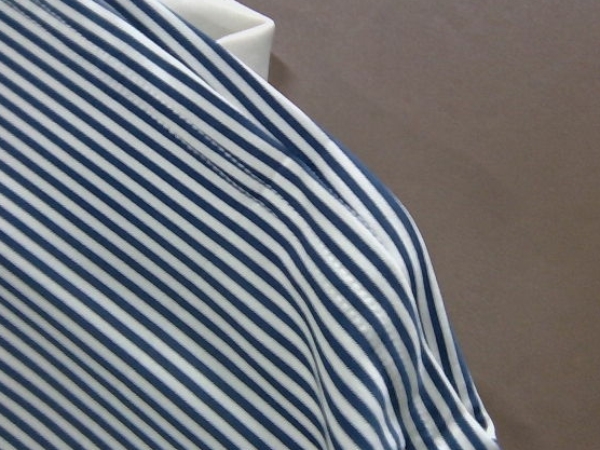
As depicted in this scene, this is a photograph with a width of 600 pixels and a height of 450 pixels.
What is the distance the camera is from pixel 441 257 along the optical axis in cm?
18.0

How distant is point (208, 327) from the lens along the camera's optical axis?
0.172m

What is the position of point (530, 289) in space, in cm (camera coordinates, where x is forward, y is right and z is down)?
(17.8, 8.3, 2.3)

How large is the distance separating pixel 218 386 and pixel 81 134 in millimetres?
102

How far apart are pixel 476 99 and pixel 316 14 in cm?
6.8

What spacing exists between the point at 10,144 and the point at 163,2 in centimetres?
7.5

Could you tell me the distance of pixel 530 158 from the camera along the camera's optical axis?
0.184 metres

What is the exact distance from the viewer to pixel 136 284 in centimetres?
17.5

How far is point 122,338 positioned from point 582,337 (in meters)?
0.161

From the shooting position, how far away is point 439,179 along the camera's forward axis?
18.3cm

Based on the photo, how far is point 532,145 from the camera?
18.5 cm

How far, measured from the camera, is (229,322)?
0.561 ft

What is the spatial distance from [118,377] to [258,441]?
2.05 inches

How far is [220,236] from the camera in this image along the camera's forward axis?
17.4 cm

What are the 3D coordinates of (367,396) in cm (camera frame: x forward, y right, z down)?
(15.5, 2.1, 5.4)

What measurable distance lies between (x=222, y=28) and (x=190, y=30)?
0.038 ft

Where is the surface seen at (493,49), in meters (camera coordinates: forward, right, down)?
(0.189, 0.073, -0.066)

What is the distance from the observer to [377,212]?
0.167 metres
